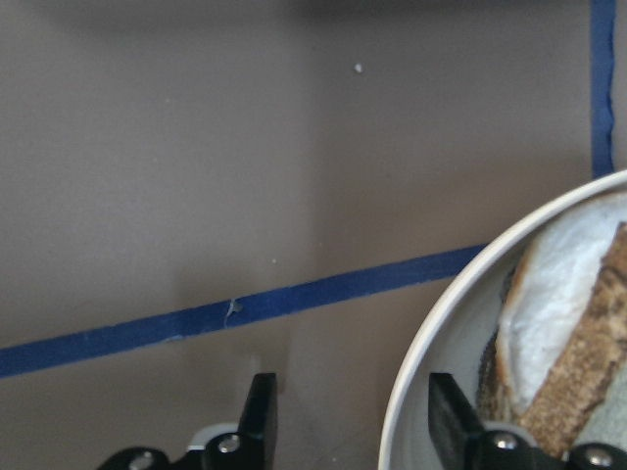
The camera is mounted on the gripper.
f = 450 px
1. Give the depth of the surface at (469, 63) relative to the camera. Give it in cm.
14.7
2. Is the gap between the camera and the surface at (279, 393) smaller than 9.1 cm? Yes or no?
No
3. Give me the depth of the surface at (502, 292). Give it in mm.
149
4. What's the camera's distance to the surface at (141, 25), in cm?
12.8
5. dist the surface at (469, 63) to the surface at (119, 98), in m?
0.109
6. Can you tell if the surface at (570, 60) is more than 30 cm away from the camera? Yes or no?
No
